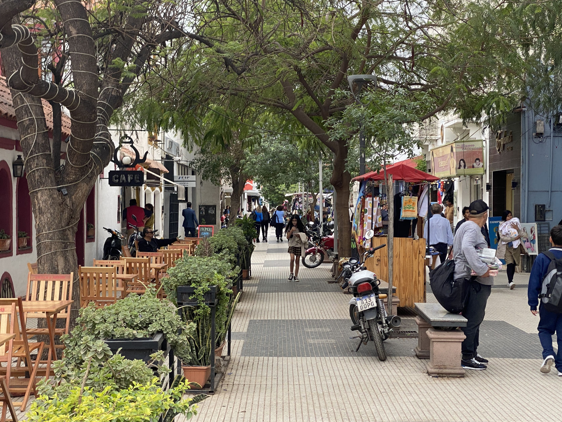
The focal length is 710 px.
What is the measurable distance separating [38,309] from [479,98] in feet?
36.7

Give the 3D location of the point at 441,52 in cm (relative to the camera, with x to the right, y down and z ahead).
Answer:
(328, -324, 1456)

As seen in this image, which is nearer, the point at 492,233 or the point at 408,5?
the point at 408,5

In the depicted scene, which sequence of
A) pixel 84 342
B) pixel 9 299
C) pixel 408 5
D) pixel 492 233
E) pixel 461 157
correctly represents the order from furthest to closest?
pixel 461 157
pixel 492 233
pixel 408 5
pixel 9 299
pixel 84 342

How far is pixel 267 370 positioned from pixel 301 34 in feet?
22.5

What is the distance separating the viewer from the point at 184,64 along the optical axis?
12.8m

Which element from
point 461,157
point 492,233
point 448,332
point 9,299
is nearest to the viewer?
point 9,299

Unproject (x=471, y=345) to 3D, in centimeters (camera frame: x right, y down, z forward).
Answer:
(219, 154, 806)

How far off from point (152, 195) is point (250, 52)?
22.7 meters

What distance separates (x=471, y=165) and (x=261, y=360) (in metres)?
17.2

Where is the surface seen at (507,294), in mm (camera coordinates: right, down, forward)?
(4749, 1750, 14771)

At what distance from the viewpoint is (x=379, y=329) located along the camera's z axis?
8.65 m

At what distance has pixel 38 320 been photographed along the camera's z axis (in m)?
7.99

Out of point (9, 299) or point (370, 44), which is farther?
point (370, 44)

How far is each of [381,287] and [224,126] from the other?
713cm

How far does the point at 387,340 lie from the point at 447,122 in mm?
23022

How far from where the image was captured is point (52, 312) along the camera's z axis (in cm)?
691

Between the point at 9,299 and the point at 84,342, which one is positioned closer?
the point at 84,342

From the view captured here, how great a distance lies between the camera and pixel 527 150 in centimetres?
1943

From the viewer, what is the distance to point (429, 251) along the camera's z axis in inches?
573

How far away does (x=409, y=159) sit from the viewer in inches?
676

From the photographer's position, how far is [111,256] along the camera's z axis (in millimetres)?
19492

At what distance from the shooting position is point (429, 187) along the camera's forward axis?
14776 millimetres
